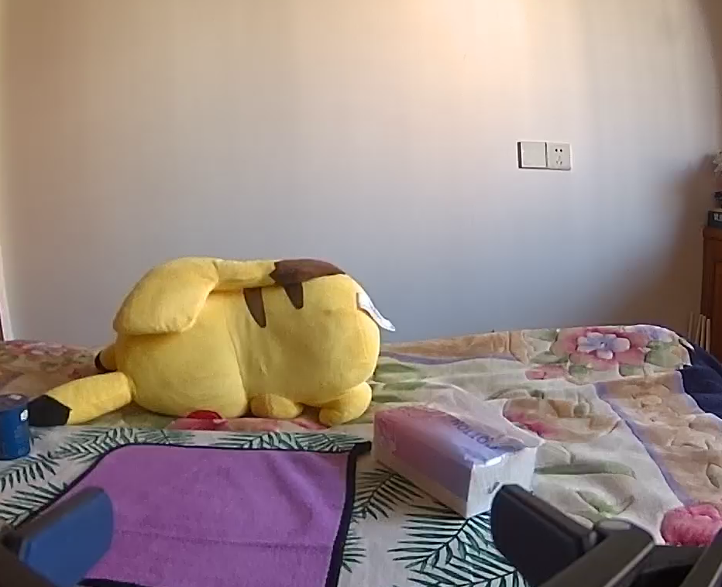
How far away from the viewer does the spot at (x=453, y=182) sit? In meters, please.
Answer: 1.732 m.
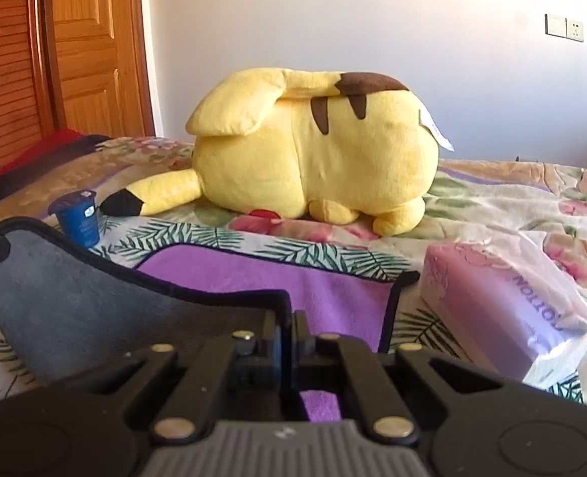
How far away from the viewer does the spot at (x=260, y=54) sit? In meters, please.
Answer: 1.497 m.
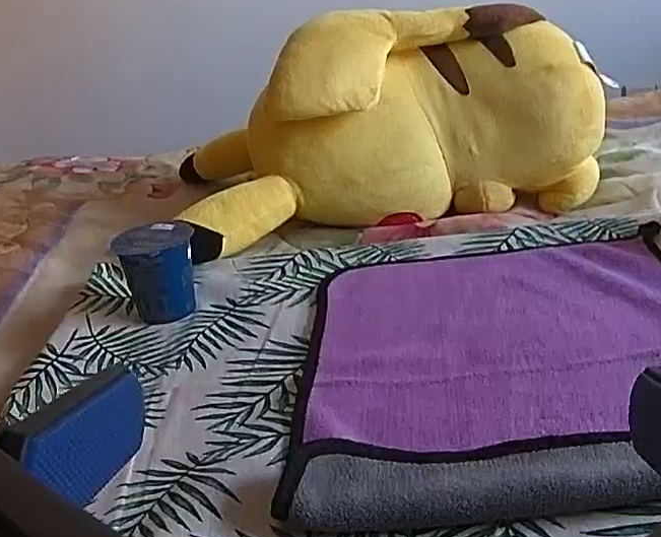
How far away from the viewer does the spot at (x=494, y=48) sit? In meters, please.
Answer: 0.756 m.
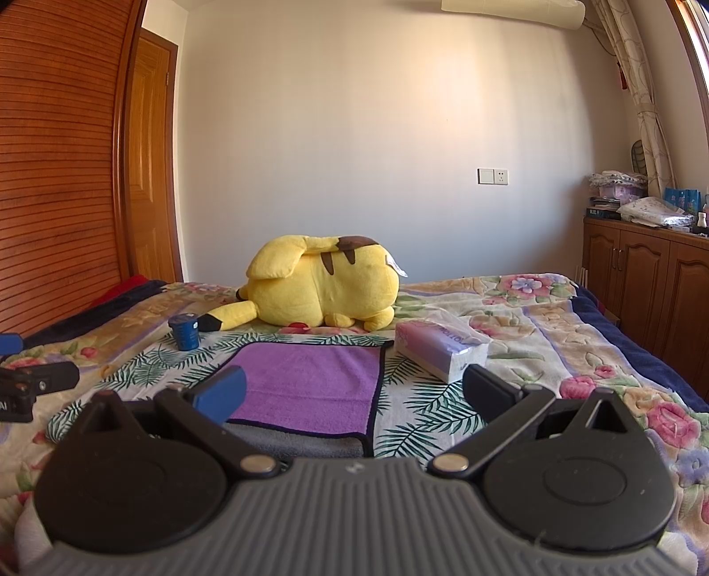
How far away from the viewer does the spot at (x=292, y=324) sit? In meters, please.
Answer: 0.776 m.
